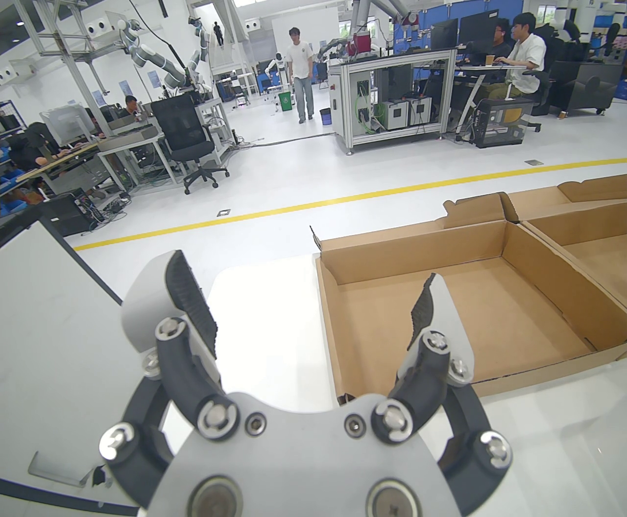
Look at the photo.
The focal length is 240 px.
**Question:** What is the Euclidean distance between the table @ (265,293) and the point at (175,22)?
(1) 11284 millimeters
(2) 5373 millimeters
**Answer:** 2

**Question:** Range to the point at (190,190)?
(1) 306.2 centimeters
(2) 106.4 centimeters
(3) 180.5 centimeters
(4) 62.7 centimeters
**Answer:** 1

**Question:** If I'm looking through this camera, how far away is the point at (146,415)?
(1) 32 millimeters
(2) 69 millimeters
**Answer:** 2

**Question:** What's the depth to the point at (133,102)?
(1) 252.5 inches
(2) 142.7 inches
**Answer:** 2

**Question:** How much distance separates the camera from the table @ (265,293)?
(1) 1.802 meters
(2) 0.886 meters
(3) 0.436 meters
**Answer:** 3

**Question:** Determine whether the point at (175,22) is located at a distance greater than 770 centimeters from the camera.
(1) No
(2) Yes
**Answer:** 1

